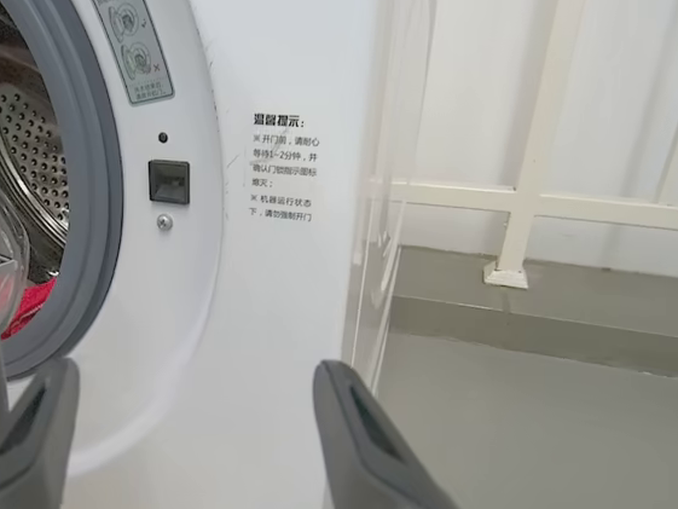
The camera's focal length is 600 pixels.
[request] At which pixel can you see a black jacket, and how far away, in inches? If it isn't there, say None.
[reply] None
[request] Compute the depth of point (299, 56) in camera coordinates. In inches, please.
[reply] 9.7
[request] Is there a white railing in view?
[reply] yes
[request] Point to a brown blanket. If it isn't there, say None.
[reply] None
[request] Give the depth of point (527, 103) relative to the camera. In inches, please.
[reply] 42.8
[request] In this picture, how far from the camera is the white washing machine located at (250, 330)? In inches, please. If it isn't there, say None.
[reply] 11.8
